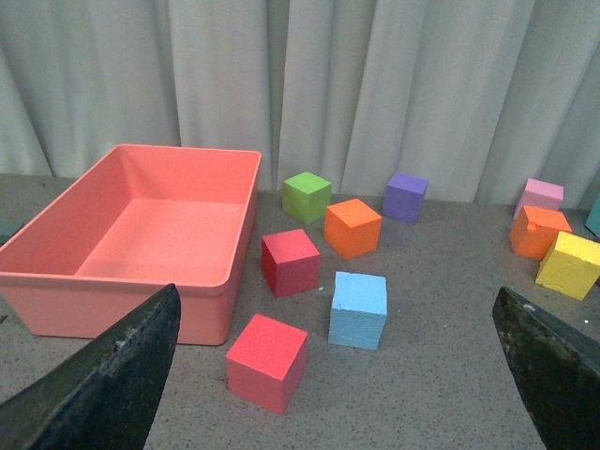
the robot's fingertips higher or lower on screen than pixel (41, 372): higher
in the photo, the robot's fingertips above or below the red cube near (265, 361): above
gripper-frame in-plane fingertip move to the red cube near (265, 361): left: 1.6 in, down: 8.1 in
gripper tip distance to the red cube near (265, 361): 10.4 in
